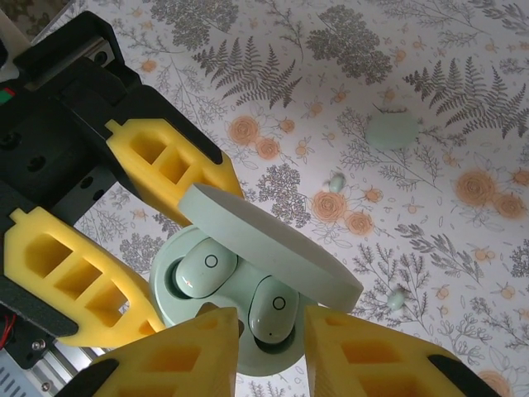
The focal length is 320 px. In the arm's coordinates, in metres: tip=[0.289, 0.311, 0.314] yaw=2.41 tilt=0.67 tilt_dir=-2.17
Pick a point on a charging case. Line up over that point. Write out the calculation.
Charging case: at (269, 247)
Spot straight below the gripper: (273, 317)
Error right in the picture ≈ 0.002 m
Error up in the picture ≈ 0.020 m
Picture right, in the arm's axes = (cos(yaw), sin(yaw)) = (cos(2.41), sin(2.41)) = (-0.744, 0.668)
Picture up, in the arm's axes = (-sin(yaw), cos(yaw)) = (-0.668, -0.744)
Move = error right · picture right + error up · picture up = 0.002 · (-0.744, 0.668) + 0.020 · (-0.668, -0.744) = (-0.015, -0.014) m
Target = tip + move = (0.289, 0.311) + (-0.015, -0.014) = (0.274, 0.297) m
Length of the move = √((-0.015)² + (-0.014)²) = 0.021 m
Already lined up (within 0.02 m)? 0.021 ≥ 0.02, so no
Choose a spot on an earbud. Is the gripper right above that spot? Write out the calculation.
Earbud: at (204, 269)
Spot straight below the gripper: (273, 317)
Error right in the picture ≈ -0.020 m
Error up in the picture ≈ 0.015 m
Picture right, in the arm's axes = (cos(yaw), sin(yaw)) = (cos(2.41), sin(2.41)) = (-0.744, 0.668)
Picture up, in the arm's axes = (-sin(yaw), cos(yaw)) = (-0.668, -0.744)
Move = error right · picture right + error up · picture up = -0.020 · (-0.744, 0.668) + 0.015 · (-0.668, -0.744) = (0.005, -0.025) m
Target = tip + move = (0.289, 0.311) + (0.005, -0.025) = (0.294, 0.286) m
Length of the move = √(0.005² + (-0.025)²) = 0.025 m
Lined up (within 0.02 m)? 0.025 ≥ 0.02, so no
